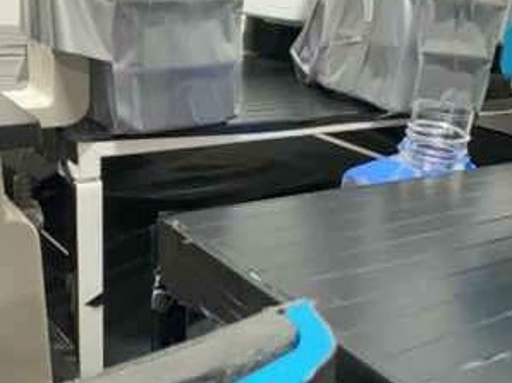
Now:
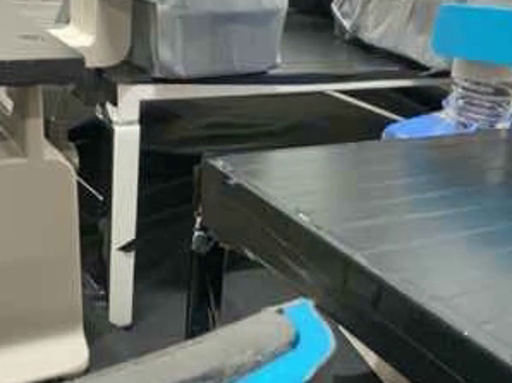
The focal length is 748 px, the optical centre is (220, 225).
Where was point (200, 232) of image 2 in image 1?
[159, 291]
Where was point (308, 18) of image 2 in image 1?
[271, 62]
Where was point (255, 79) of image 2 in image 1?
[214, 130]
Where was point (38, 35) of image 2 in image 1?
out of view
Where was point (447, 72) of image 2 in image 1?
[404, 114]
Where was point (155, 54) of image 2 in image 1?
[113, 111]
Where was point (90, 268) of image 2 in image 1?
[60, 322]
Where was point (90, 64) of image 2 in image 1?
[48, 124]
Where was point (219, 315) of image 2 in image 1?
hidden
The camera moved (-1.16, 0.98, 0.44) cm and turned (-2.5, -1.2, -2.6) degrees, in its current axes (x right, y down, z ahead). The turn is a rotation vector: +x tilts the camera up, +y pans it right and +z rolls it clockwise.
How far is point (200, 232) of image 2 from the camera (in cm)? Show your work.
In image 1: (159, 291)
Lens distortion: small
With the camera's turn undone = (159, 291) rotated by (2.5, 1.2, 2.6) degrees = (173, 256)
Shift in x = 173 - 200 = -27 px
Pixels from centre = 173 - 220 = -47 px
Depth = (focal length * move right - pixels from centre * move ahead) / shift = (748 * (-1.16) - (-47) * 0.44) / (-27) = (-867.68 - (-20.68)) / (-27) = -847 / (-27) = 31.4 cm
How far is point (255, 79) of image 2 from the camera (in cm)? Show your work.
In image 1: (214, 130)
Lens distortion: small
With the camera's turn undone = (214, 130) rotated by (2.5, 1.2, 2.6) degrees = (235, 97)
Shift in x = 235 - 255 = -20 px
Pixels from centre = 235 - 220 = 15 px
Depth = (focal length * move right - pixels from centre * move ahead) / shift = (748 * (-1.16) - 15 * 0.44) / (-20) = (-867.68 - 6.6) / (-20) = -874.28 / (-20) = 43.7 cm
